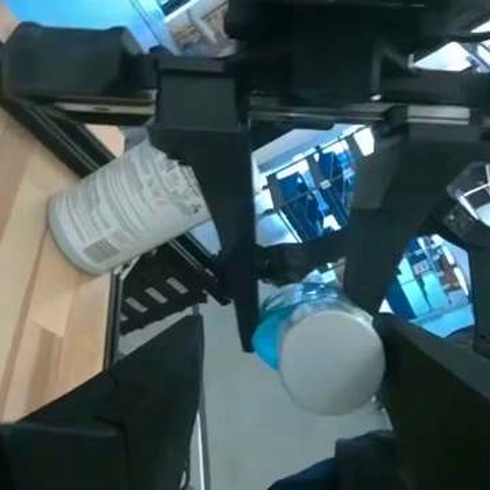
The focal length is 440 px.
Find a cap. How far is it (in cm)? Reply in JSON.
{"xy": [330, 361], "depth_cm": 9.5}
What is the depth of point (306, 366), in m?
0.10
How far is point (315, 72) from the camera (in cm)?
12.1
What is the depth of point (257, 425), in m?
2.61
